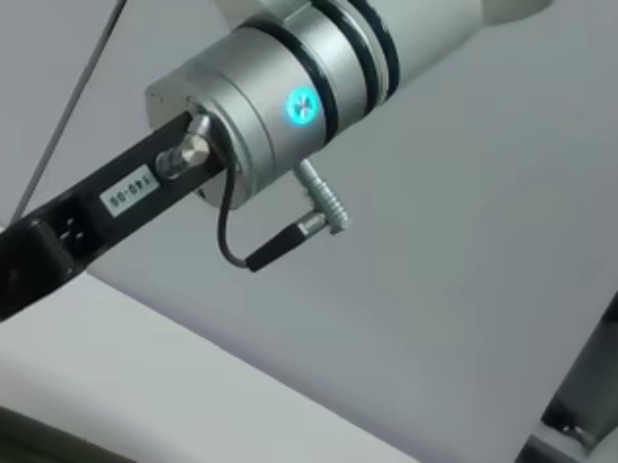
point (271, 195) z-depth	812 mm.
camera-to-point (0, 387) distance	570 mm.
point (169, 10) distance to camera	792 mm.
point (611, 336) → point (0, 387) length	2695 mm.
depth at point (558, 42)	776 mm.
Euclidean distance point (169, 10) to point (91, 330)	224 mm.
